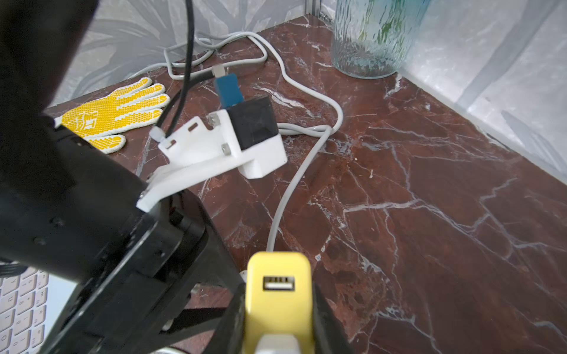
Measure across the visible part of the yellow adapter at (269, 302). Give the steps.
Physical size ≈ 2.5 cm
Edge pixels: (245, 302), (312, 302)
Size in pixels = 312 − 245 = 67 px
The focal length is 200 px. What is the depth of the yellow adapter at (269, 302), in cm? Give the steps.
Distance = focal length × physical size ÷ size in pixels = 200 × 2.5 ÷ 67 = 7.5 cm
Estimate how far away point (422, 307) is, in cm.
16.7
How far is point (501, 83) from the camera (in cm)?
25.0
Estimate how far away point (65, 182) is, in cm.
8.7
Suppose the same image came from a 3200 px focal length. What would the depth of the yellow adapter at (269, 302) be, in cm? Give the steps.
Distance = focal length × physical size ÷ size in pixels = 3200 × 2.5 ÷ 67 = 119.4 cm
